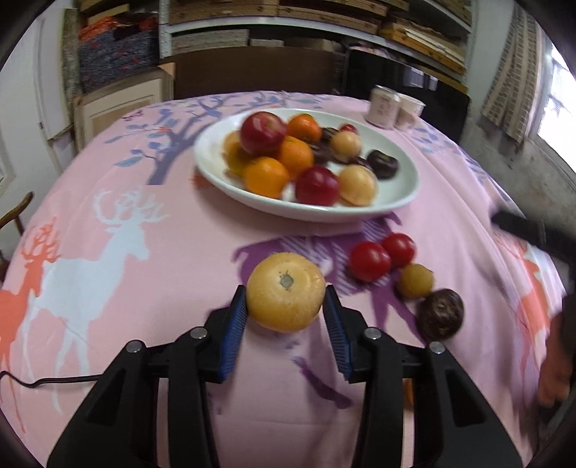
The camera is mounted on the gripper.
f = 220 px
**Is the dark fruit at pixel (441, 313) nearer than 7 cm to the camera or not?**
No.

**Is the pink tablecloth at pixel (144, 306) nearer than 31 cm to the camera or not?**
Yes.

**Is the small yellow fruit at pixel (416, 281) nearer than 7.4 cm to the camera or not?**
No.

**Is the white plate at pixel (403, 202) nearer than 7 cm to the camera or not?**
No.

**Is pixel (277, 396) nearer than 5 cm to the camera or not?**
No.

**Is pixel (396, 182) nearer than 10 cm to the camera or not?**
No.

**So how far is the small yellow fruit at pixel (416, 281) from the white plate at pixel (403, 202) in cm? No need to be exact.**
Approximately 7 cm.

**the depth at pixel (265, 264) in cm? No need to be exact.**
Approximately 11 cm.

